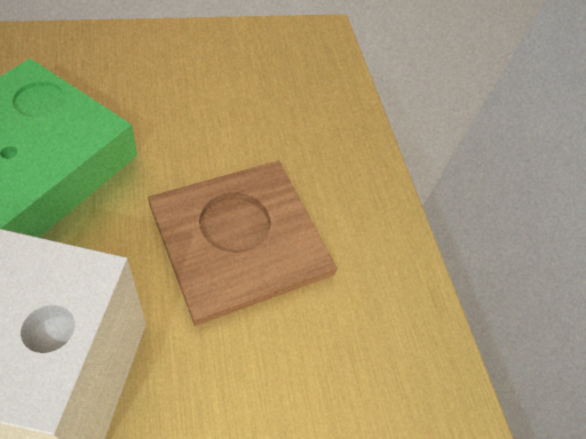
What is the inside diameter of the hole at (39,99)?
Approx. 30 mm
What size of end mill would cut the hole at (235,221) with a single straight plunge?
Approx. 43 mm
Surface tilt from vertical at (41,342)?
Approx. 90 deg
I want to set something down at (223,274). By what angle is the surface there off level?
Approx. 0 deg
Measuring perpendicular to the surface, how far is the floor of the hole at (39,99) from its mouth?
Approx. 3 mm
